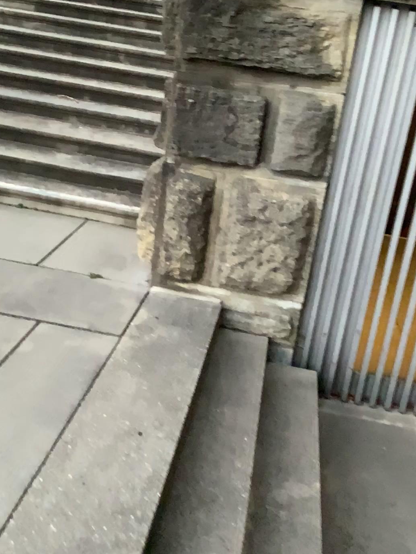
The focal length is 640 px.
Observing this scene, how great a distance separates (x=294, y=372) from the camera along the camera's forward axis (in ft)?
11.5

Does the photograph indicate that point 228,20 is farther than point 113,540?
Yes

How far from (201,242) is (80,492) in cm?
159

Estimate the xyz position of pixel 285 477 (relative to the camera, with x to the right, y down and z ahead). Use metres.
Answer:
(0.32, 0.83, 2.72)

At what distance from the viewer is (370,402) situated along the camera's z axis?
3.69 m

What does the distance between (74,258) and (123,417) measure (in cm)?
153

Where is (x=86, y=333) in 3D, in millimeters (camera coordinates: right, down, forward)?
(-555, 257, 2980)

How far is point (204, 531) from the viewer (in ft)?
7.12

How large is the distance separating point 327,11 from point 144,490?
2172mm

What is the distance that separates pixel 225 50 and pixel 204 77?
0.17 metres

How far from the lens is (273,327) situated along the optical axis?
11.6 ft

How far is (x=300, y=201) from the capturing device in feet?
10.4

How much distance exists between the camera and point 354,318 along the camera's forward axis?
3578 mm

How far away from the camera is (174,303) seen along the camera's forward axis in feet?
11.2

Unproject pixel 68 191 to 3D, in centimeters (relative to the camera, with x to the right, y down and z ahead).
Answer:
(-99, -61, 456)

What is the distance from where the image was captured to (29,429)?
2309mm

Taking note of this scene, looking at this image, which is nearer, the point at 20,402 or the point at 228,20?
the point at 20,402

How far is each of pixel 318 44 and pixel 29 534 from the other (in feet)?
7.63

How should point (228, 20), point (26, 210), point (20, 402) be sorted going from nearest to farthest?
point (20, 402) < point (228, 20) < point (26, 210)

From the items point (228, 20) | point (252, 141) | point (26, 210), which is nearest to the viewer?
point (228, 20)

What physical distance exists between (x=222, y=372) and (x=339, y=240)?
0.95 m

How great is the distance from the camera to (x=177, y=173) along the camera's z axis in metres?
3.27
